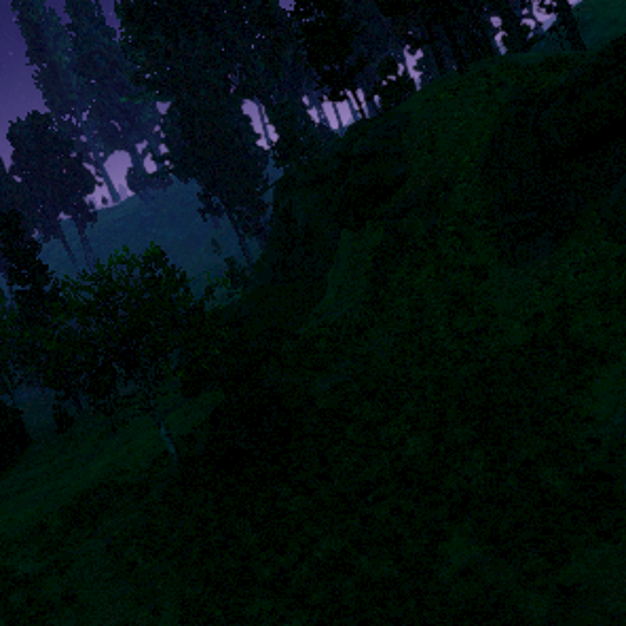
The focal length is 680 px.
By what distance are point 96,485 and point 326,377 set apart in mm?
15492

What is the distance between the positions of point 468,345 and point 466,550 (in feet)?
35.2

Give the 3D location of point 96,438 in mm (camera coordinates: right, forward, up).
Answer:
(-17593, 52336, -10218)

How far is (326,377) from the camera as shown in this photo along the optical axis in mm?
31139

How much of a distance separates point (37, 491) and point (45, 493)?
108 inches

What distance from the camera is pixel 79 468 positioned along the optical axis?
46.3 meters

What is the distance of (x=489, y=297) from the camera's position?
27.8 metres

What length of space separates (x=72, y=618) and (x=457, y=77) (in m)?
32.9

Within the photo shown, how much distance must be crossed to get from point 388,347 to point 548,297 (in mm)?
7284

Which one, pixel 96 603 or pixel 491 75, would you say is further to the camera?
pixel 491 75

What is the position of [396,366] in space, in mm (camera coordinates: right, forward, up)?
(3126, 28537, -2197)

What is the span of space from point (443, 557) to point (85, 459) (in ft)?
120

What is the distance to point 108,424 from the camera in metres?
57.0

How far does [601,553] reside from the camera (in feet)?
51.9

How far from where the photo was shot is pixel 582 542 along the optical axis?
1617 cm

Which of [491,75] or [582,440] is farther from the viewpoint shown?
[491,75]

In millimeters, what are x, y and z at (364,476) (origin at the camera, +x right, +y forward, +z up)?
(1485, 22308, -5250)

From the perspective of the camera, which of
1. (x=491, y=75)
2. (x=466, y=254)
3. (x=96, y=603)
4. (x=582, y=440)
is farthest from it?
(x=491, y=75)

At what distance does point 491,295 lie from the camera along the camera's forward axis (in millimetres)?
27784

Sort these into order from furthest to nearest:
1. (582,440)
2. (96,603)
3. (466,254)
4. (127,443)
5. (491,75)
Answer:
(127,443) > (491,75) > (466,254) > (96,603) > (582,440)

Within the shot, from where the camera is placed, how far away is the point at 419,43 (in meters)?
49.9

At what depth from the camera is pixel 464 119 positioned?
34263 millimetres
